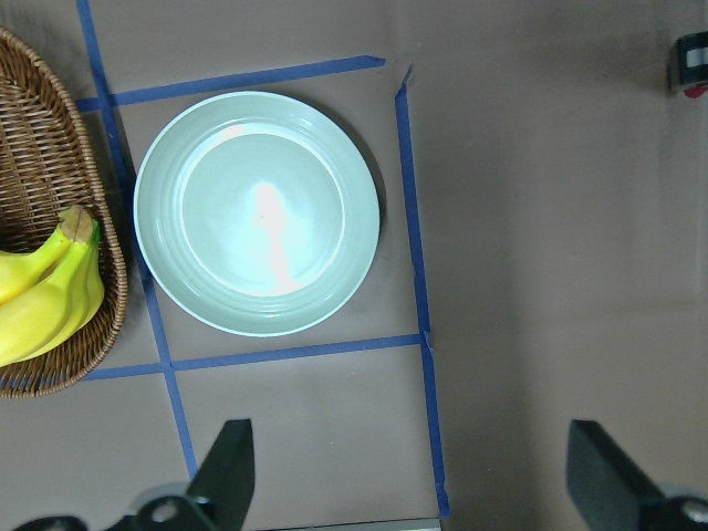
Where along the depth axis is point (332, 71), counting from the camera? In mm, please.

402

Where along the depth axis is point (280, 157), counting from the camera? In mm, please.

415

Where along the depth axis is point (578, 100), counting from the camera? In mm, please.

407

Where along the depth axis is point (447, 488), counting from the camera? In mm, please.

494

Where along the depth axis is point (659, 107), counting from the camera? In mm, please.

408

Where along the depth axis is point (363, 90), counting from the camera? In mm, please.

406

